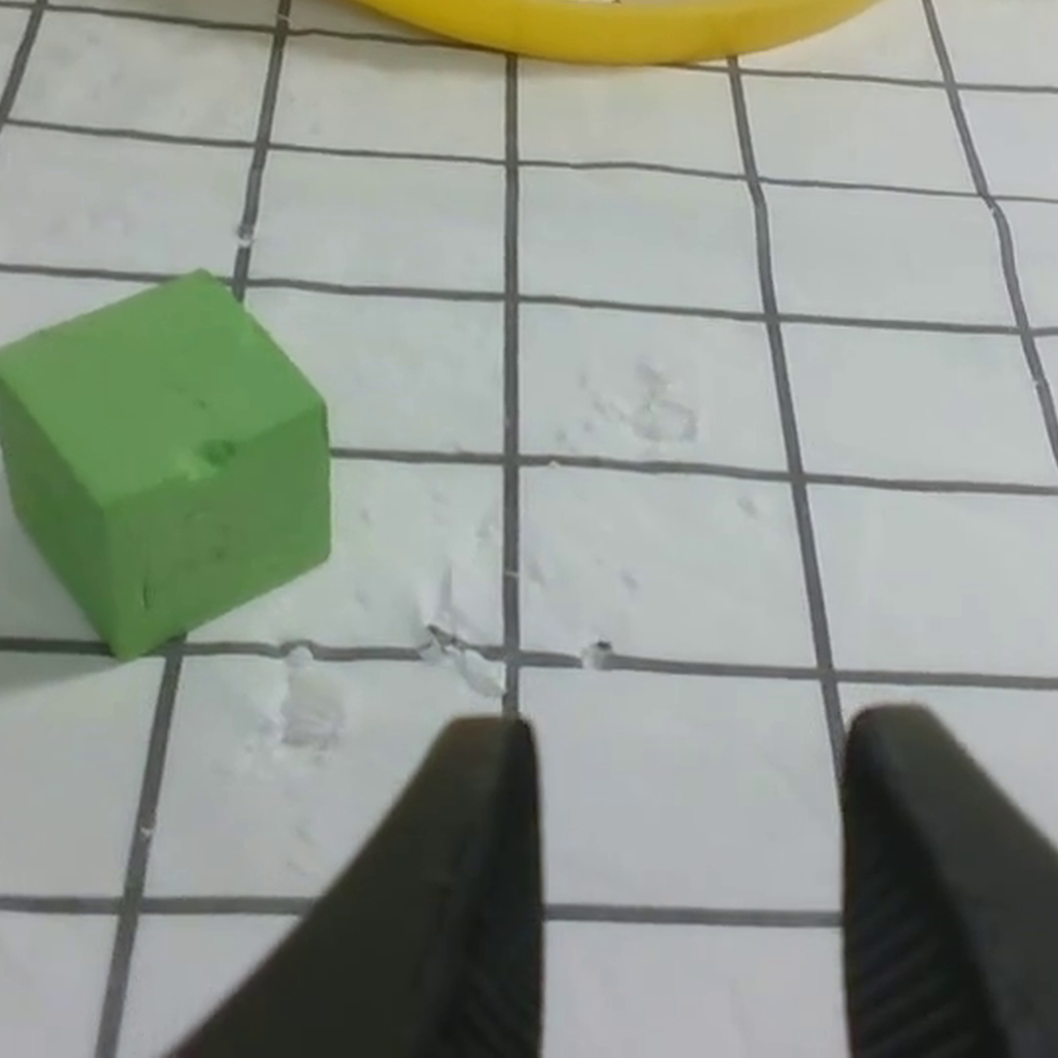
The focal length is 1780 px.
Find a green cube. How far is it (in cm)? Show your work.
Position in the image: (156, 402)
Opposite edges: (94, 311), (244, 601)
Span in the image = sqrt((244 - 94)**2 + (601 - 311)**2) = 326 px
True span ~ 4.7 cm
Distance from the camera = focal length * true span / span in the image = 1780 * 4.7 / 326 = 25.7 cm
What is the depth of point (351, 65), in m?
0.367
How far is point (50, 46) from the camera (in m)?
0.359
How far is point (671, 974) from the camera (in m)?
0.230
